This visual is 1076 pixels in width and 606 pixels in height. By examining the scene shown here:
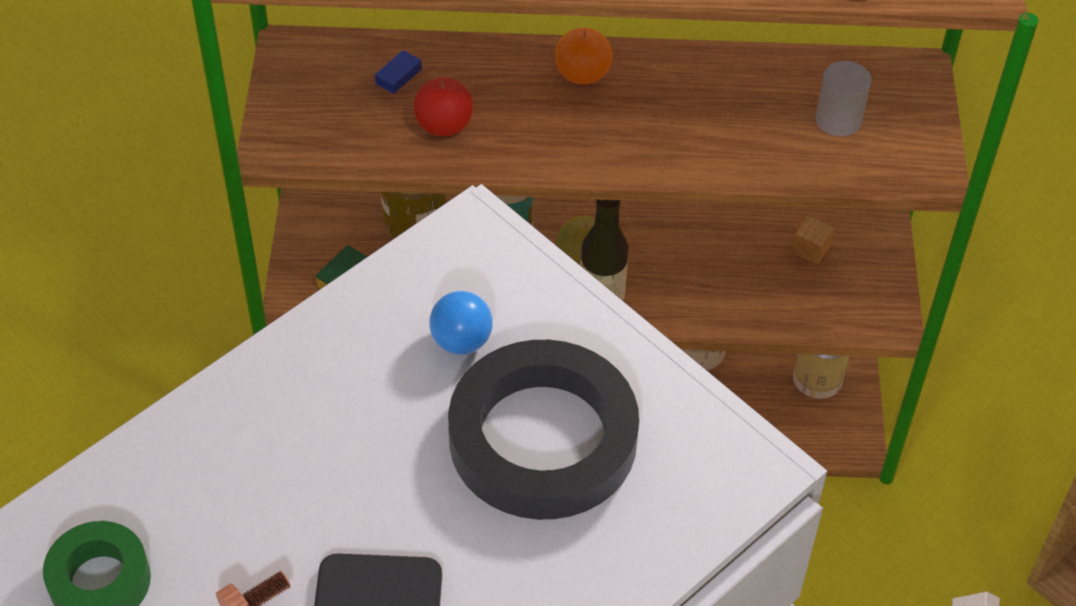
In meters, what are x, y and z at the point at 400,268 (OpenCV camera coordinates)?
(-0.089, -0.022, 1.193)

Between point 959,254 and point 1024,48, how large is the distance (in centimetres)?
35.0

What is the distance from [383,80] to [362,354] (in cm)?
116.2

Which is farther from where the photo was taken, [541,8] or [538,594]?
[541,8]

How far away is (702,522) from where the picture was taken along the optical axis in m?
1.08

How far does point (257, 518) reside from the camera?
107.7cm

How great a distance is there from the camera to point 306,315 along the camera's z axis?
46.00 inches

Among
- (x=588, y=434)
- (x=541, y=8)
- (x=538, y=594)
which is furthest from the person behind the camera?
(x=541, y=8)

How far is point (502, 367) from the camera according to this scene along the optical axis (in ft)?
3.66

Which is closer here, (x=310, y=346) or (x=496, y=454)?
(x=496, y=454)

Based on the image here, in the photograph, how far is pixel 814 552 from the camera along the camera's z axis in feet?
8.50

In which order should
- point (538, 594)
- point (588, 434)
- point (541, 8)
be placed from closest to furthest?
point (538, 594)
point (588, 434)
point (541, 8)

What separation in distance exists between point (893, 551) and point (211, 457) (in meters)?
1.67

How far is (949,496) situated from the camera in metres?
2.65

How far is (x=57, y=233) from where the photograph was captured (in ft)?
9.60

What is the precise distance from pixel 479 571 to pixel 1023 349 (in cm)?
192.2

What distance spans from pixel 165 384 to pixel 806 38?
1.28 metres

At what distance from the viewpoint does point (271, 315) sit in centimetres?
243.5

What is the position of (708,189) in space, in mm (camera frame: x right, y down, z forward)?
(203, -135, 2186)

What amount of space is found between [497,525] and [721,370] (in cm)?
170.9

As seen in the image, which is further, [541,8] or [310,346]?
[541,8]

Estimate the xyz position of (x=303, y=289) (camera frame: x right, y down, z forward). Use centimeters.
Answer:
(-31.5, -1.8, 246.3)

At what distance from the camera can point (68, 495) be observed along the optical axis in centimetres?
108.5
